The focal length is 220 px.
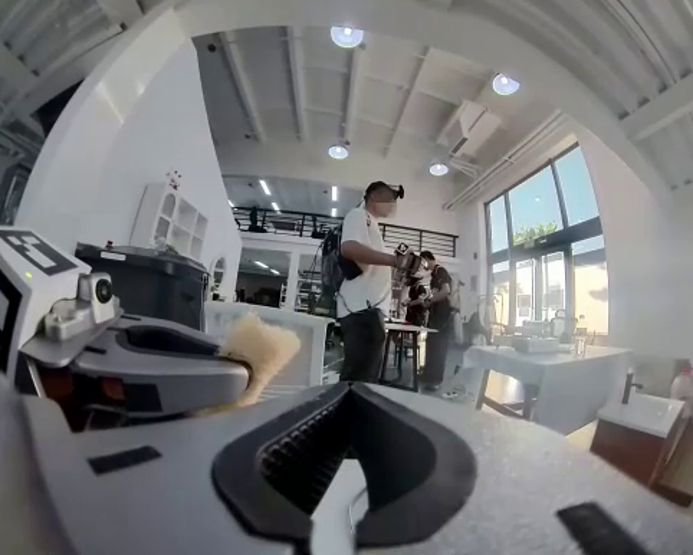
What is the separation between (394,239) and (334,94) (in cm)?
416.4

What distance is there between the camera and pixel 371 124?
4903 millimetres

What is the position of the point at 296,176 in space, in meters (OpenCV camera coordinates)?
(-1.396, -2.820, 5.584)

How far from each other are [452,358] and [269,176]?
19.767 feet

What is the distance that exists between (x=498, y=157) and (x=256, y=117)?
6170 millimetres

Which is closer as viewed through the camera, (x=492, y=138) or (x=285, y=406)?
(x=285, y=406)

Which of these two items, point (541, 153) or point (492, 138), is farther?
point (492, 138)

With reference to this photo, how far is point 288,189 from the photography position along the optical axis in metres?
6.014

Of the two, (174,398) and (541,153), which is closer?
(174,398)

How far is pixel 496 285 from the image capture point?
4.952 m

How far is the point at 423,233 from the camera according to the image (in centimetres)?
621.0

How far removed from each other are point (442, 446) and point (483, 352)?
4.532 ft

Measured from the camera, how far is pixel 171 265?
2.485 ft

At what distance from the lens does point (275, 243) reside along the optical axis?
587.7cm

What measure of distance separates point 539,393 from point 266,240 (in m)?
6.211

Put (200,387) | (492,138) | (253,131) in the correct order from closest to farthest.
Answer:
(200,387), (492,138), (253,131)

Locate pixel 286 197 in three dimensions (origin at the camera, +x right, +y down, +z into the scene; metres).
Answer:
(-1.811, -2.404, 6.150)

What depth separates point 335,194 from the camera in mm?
6195

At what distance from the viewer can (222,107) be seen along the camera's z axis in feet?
13.572

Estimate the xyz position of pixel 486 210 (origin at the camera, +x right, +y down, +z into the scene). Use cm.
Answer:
(415.7, -198.3, 552.0)

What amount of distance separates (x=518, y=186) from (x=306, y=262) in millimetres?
6115

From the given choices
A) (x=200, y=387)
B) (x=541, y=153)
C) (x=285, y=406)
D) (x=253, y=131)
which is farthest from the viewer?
(x=253, y=131)

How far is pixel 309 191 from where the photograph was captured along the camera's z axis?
6105mm
